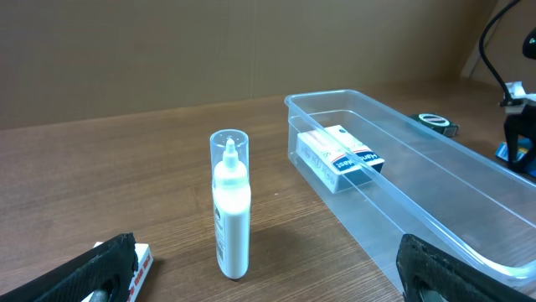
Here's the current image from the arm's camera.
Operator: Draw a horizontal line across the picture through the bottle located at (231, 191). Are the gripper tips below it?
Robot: Yes
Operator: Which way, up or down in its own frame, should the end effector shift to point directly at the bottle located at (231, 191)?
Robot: Down
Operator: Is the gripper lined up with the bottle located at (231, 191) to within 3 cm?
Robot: No
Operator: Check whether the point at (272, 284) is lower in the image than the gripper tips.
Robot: Yes
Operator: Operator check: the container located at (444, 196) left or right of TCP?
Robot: Right
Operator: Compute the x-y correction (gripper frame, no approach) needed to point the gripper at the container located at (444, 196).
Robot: 21.4 cm right, then 12.1 cm down
